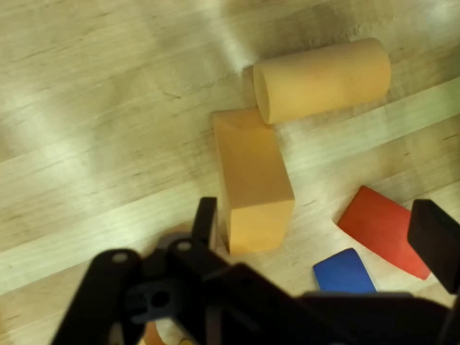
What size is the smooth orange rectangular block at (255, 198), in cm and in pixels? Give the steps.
Physical size: about 9.9 cm
Opposite edges: (249, 109), (260, 251)
Size in pixels = sqrt((260 - 249)^2 + (251 - 109)^2) = 142 px
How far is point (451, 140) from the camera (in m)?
0.265
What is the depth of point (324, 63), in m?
0.198
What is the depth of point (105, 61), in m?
0.210
